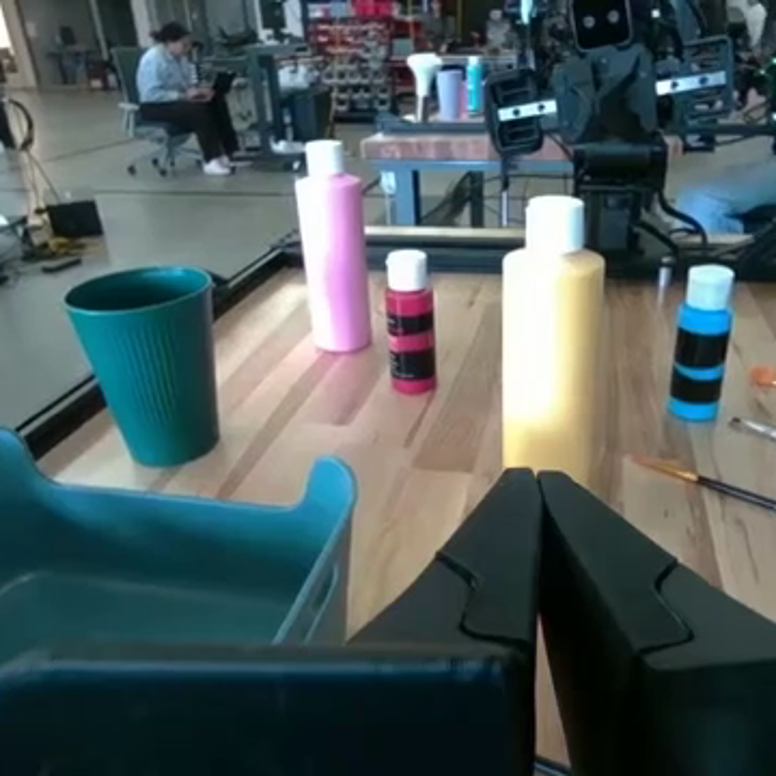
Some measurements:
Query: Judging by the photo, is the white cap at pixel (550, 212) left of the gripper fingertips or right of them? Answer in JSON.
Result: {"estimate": "right"}
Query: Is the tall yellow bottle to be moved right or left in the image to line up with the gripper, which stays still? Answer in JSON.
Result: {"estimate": "left"}
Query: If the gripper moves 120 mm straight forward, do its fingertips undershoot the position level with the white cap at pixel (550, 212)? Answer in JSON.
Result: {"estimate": true}
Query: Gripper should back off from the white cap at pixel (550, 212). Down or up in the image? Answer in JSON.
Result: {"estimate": "down"}
